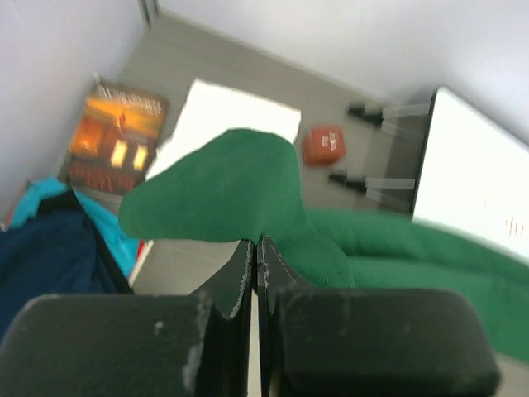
Not the length, the width: how wide is the book at (114, 141)? (Unit: inches) Format: JSON
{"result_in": 5.1}

What's the actual width across the red block? (Unit: inches) Format: JSON
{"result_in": 2.9}

Which is the more distant of the green cloth and the book at (114, 141)? Format: JSON
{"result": "book"}

Camera-to-red block range? (Unit: inches) Format: JSON
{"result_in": 21.6}

